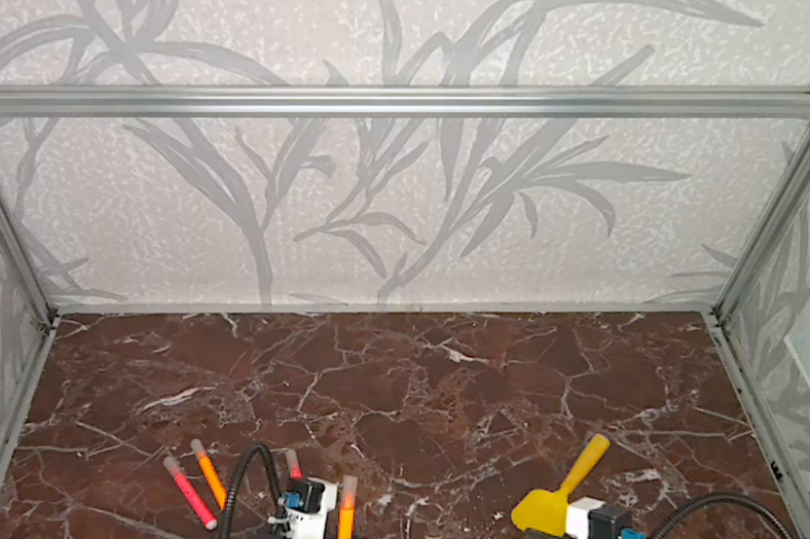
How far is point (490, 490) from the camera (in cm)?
101.9
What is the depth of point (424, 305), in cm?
125.9
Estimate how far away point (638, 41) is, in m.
0.931
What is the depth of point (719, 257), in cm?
120.1
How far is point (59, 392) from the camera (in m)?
1.133
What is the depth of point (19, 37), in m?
0.917
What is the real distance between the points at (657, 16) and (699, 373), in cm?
54.8
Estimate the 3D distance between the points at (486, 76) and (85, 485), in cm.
79.4
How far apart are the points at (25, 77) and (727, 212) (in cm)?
105.9
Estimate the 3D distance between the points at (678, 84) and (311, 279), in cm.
62.3
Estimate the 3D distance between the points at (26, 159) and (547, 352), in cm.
86.0
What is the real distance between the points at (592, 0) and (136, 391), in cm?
84.3
